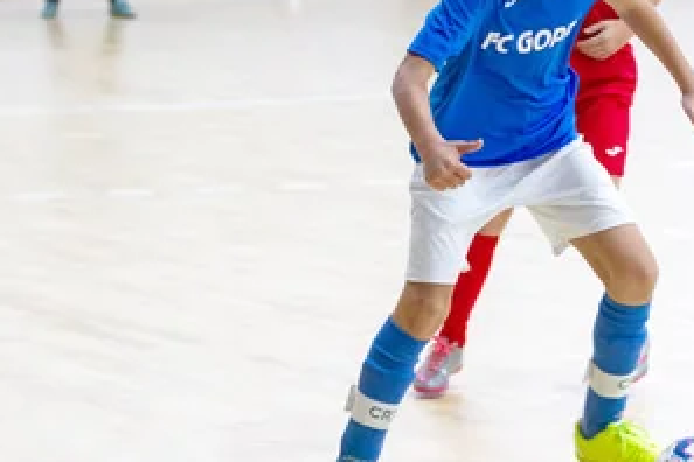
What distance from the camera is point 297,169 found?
9802mm

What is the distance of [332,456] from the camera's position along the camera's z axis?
219 inches

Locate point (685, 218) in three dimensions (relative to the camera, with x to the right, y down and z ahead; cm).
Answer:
(121, -5, 857)

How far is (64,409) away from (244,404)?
442 mm

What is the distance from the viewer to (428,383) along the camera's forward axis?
6.12 meters

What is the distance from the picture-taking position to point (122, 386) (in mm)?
6230

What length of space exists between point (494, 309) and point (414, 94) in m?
2.57

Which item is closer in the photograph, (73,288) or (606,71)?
(606,71)

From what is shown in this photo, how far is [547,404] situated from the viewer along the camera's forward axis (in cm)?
603

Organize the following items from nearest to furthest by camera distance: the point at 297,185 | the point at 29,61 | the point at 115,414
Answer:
the point at 115,414, the point at 297,185, the point at 29,61

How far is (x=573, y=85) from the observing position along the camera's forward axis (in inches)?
209

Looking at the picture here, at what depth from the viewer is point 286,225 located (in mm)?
8530

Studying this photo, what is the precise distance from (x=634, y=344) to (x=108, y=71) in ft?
26.8

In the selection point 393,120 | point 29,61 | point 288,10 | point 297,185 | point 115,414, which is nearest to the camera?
point 115,414

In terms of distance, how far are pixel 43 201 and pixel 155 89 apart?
131 inches

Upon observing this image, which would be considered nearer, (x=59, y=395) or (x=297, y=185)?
(x=59, y=395)

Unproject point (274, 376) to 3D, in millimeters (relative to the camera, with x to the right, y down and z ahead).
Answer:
(-189, 381, 6325)

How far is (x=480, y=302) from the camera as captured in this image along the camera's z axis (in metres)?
7.24

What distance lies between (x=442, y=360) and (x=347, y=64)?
743 cm

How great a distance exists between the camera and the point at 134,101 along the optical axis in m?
11.8

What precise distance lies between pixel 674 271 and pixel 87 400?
229cm

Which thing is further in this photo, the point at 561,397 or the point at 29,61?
the point at 29,61

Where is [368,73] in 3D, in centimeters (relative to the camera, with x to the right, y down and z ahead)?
(11, -85, 1309)
